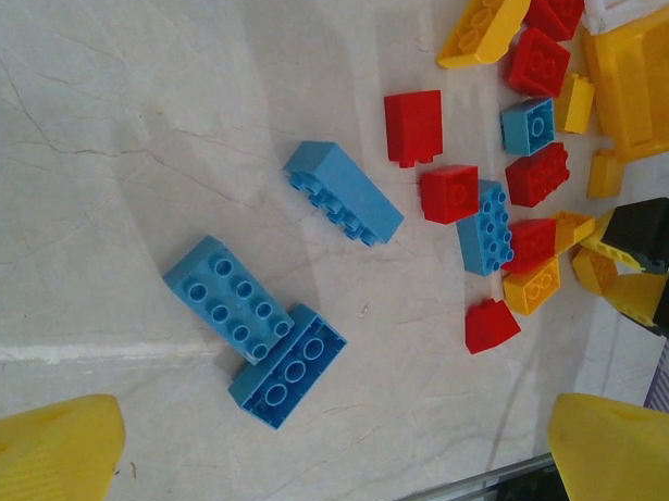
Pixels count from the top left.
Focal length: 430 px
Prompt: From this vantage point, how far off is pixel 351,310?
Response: Approximately 278 millimetres.

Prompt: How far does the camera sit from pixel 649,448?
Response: Depth: 65 millimetres.

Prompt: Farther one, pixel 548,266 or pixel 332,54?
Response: Pixel 548,266 is the more distant one.

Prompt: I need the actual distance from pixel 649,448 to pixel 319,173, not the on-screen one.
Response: Around 165 millimetres, point to point.

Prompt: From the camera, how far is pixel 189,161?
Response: Roughly 201 millimetres.

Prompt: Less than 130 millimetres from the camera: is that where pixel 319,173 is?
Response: no

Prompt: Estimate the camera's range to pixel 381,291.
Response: Maybe 288 millimetres.

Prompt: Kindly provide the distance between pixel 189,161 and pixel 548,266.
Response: I get 296 millimetres.

